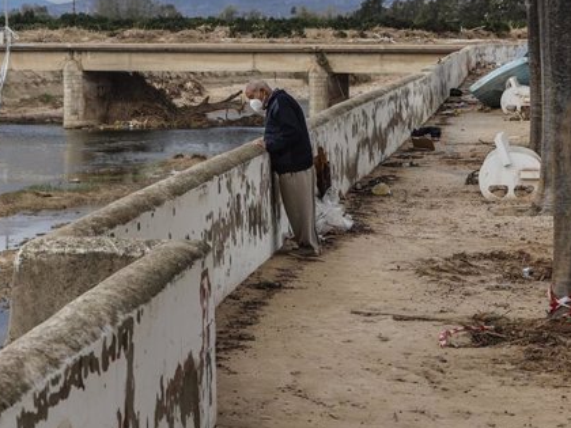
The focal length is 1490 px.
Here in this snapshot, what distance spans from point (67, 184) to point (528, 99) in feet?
42.4

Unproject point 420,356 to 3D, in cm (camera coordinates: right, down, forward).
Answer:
(99, 104, 1099)

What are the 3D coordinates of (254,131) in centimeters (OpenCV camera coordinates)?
(-134, -364, 6542)

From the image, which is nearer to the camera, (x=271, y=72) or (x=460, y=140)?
(x=460, y=140)

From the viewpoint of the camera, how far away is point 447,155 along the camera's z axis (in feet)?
88.2

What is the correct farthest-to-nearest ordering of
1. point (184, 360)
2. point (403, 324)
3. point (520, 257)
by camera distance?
point (520, 257) → point (403, 324) → point (184, 360)

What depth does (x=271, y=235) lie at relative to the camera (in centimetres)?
1470

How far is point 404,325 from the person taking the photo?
39.7 feet

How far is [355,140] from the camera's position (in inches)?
831

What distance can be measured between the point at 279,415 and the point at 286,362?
4.68 ft

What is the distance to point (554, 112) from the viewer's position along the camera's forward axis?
1351 centimetres

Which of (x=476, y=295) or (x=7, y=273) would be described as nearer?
(x=476, y=295)

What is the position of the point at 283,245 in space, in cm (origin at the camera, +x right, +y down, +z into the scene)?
(-2, 32, 1531)

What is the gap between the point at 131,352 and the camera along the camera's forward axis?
6.79 meters

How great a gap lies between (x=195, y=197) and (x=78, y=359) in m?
5.93

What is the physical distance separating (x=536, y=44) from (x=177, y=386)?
19.4 metres

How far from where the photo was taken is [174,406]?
7.73 metres

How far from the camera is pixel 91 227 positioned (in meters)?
8.92

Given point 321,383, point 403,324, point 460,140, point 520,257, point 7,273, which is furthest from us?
point 460,140

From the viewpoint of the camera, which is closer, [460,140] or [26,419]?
[26,419]

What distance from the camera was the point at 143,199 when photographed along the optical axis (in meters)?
10.4

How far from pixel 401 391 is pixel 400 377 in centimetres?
41

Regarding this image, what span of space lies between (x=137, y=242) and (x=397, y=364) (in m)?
3.30
